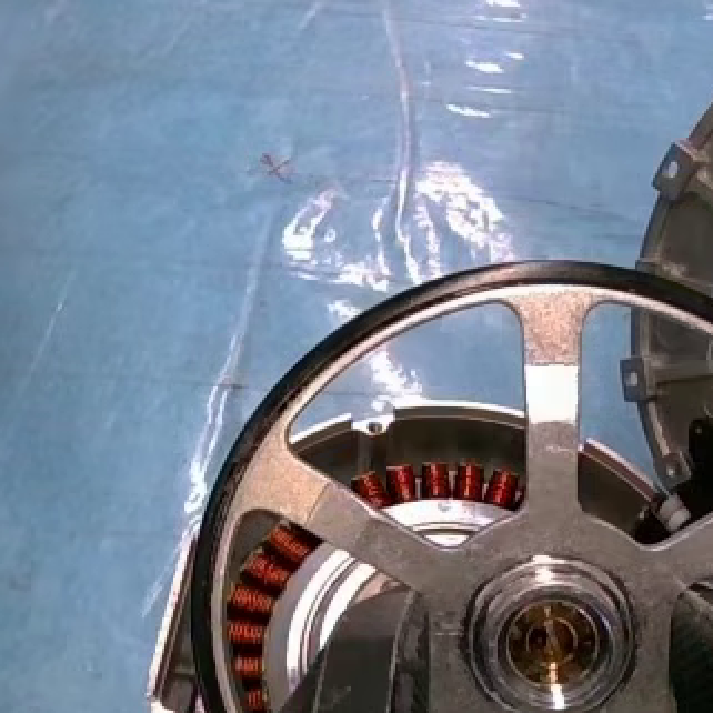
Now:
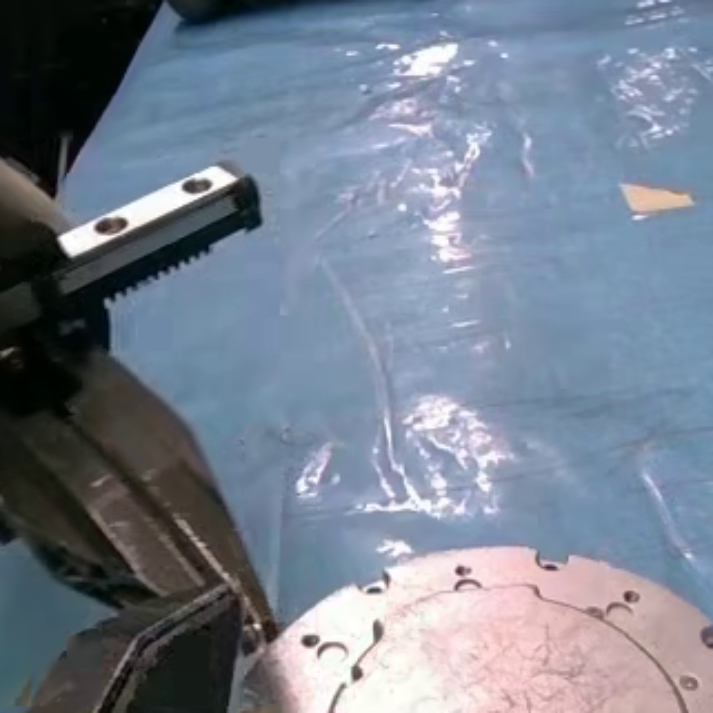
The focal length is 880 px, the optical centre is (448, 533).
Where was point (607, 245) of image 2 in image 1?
[696, 43]
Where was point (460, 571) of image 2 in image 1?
moved
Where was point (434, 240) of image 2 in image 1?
out of view
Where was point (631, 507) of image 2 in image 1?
hidden
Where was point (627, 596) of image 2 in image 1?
moved
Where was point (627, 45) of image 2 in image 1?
out of view
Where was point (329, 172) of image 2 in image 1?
out of view
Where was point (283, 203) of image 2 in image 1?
out of view
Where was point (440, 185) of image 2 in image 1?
out of view
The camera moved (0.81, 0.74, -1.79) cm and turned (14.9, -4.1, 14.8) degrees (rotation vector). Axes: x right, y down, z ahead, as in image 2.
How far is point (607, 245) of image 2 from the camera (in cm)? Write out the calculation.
Same point in image 1: (696, 43)
Lens distortion: too large to triangulate
Estimated depth ≈ 33.1 cm
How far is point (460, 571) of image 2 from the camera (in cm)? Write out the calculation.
Same point in image 1: it moved, so can't triangulate
Estimated depth ≈ 16.7 cm
